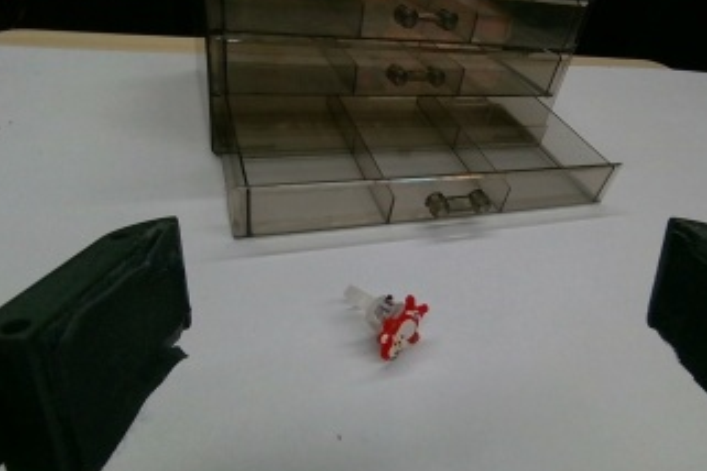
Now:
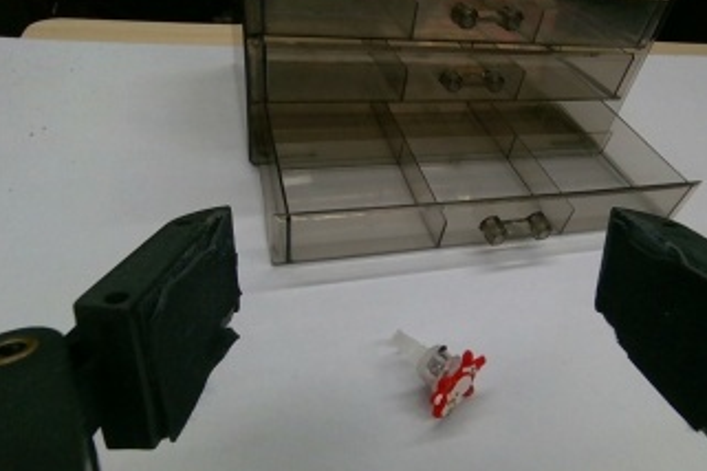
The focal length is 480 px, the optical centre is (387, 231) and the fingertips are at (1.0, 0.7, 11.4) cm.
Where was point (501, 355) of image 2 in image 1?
[444, 310]
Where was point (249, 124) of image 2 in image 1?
[212, 119]
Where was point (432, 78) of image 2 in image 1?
[380, 73]
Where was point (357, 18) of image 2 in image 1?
[309, 18]
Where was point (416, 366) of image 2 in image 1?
[365, 315]
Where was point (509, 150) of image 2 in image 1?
[454, 142]
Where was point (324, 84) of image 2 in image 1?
[281, 78]
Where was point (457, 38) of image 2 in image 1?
[400, 37]
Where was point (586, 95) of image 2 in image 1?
[522, 92]
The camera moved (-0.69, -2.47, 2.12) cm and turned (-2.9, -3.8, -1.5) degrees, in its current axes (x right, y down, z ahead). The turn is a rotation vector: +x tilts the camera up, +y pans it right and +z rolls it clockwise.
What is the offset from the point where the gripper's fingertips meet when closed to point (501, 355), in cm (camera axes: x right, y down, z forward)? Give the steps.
Same point in image 1: (444, 310)
Lens distortion: small
With the camera's turn undone = (444, 310) rotated by (2.9, 3.8, 1.5) degrees = (474, 288)
Parallax in y = 288 - 355 = -67 px
Pixels from centre = 288 - 231 = 57 px
Depth = (focal length * move down - pixels from centre * move ahead) / parallax = (480 * (-2.47) - 57 * 2.12) / (-67) = (-1185.6 - 120.84) / (-67) = -1306.44 / (-67) = 19.5 cm
Right of the camera = (x - centre x) * depth / focal length = (501 - 387) * 19.5 / 480 = 4.6 cm
Down from the camera = (y - centre y) * depth / focal length = (355 - 231) * 19.5 / 480 = 5.0 cm
Offset = (right, down, depth) - fingertips = (4.6, 5.0, 19.5) - (1.0, 0.7, 11.4) = (3.6, 4.3, 8.1) cm
If I closed now, would that point be between the fingertips? no
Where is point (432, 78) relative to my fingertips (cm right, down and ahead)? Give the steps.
Same point in image 1: (380, 73)
Lens distortion: small
With the camera's turn undone = (380, 73) rotated by (2.9, 3.8, 1.5) degrees = (417, 46)
Parallax in y = 46 - 78 = -32 px
Pixels from centre = 46 - 231 = -185 px
Depth = (focal length * move down - pixels from centre * move ahead) / parallax = (480 * (-2.47) - (-185) * 2.12) / (-32) = (-1185.6 - (-392.2)) / (-32) = -793.4 / (-32) = 24.8 cm
Right of the camera = (x - centre x) * depth / focal length = (432 - 387) * 24.8 / 480 = 2.3 cm
Down from the camera = (y - centre y) * depth / focal length = (78 - 231) * 24.8 / 480 = -7.9 cm
Offset = (right, down, depth) - fingertips = (2.3, -7.9, 24.8) - (1.0, 0.7, 11.4) = (1.3, -8.6, 13.4) cm
If I closed now, would that point be between the fingertips? no
